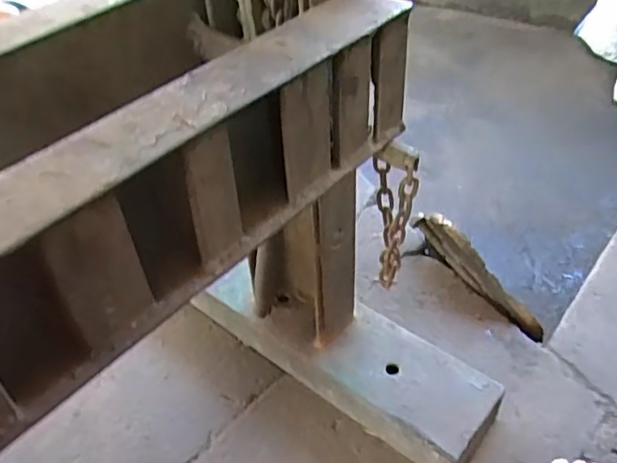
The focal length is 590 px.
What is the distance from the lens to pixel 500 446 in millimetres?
766

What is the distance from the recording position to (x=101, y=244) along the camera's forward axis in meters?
0.350

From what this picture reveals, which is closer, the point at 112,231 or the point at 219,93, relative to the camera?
the point at 112,231

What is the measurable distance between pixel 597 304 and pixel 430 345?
0.322 m

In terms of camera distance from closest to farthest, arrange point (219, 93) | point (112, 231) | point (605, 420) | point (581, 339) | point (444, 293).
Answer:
point (112, 231) < point (219, 93) < point (605, 420) < point (581, 339) < point (444, 293)

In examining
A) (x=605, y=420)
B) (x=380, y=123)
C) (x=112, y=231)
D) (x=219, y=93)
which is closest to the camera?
(x=112, y=231)

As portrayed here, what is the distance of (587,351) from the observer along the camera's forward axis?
87.2 cm

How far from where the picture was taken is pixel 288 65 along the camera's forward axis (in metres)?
0.423

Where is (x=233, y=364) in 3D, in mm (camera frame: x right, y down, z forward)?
(-112, 199, 884)

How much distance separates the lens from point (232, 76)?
1.351 feet

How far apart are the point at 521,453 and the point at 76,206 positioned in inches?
26.07

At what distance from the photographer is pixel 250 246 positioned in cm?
46.2

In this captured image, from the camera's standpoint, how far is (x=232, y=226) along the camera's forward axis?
17.49 inches

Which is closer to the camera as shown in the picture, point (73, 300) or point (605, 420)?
point (73, 300)

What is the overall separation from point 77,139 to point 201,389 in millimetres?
568

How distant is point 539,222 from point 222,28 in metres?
2.102

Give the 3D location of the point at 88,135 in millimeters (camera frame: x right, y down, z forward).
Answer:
(-137, -60, 370)

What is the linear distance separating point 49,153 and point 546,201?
246.4 cm

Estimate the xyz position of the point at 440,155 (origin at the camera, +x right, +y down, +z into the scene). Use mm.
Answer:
(614, -351, 2755)

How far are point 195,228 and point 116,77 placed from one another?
0.782ft

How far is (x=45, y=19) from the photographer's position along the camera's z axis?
50.6cm

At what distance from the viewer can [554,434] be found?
2.534 ft

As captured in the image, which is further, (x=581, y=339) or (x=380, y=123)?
(x=581, y=339)
